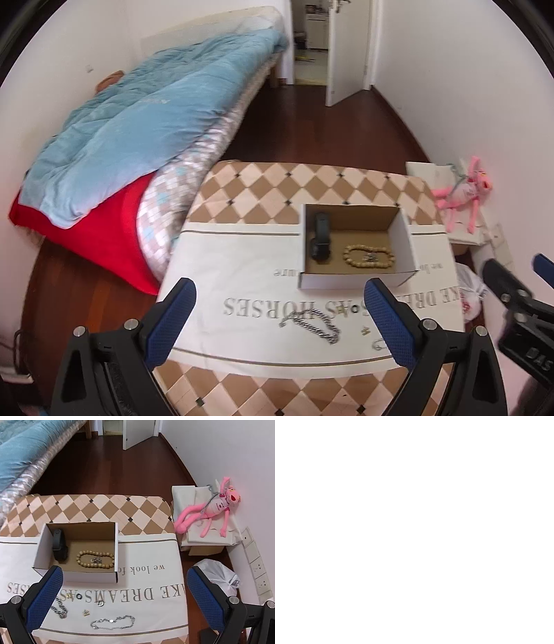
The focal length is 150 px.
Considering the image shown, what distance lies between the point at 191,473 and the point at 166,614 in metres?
1.289

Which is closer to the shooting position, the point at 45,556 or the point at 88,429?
the point at 45,556

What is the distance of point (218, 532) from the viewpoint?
768mm

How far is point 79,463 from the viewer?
1429 mm

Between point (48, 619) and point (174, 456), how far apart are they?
1.834m

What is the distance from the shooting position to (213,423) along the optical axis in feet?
2.533

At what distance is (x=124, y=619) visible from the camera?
0.286m

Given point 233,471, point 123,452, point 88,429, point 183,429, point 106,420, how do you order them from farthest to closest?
point 106,420, point 88,429, point 123,452, point 183,429, point 233,471

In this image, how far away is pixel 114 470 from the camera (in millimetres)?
1376

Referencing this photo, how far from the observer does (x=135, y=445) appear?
1.782 metres

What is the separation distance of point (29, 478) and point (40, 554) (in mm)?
507

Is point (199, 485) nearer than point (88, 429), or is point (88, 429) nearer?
point (199, 485)

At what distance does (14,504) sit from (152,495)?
0.985m

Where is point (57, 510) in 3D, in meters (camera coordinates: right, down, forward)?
(-0.258, -0.069, 0.442)

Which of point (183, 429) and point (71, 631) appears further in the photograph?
point (183, 429)

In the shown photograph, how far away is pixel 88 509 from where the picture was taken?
1.496ft

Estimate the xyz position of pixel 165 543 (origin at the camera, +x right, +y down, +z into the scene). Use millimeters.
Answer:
(75, 32, 407)

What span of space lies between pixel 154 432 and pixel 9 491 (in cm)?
223.3

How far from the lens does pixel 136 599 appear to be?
31.5cm

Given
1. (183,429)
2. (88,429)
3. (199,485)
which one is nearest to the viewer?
(199,485)

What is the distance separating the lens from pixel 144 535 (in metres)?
0.416

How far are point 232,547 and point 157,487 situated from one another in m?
0.787

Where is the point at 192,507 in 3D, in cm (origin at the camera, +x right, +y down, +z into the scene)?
(31.8, -13.5, 83.0)
